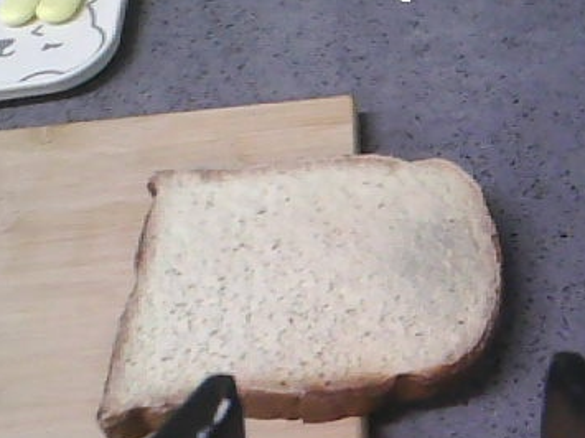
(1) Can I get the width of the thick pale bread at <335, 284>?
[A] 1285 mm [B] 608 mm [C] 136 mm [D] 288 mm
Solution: C
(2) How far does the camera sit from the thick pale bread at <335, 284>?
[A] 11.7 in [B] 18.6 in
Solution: A
